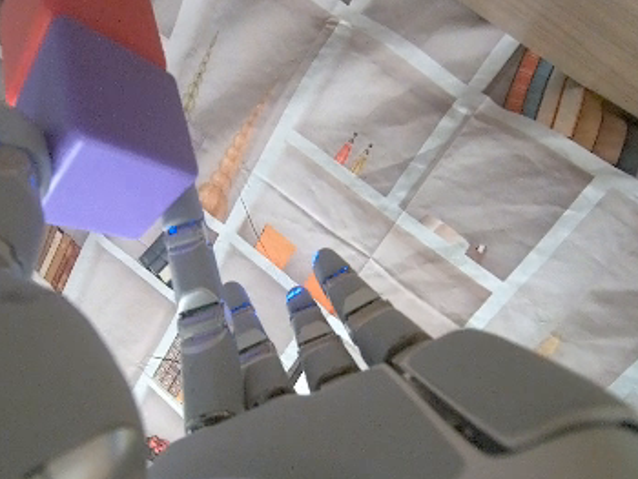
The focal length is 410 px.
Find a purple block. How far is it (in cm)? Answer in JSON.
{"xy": [99, 97], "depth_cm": 11.4}
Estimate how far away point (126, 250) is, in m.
0.69
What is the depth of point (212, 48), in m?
0.58
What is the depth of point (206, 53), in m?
0.58
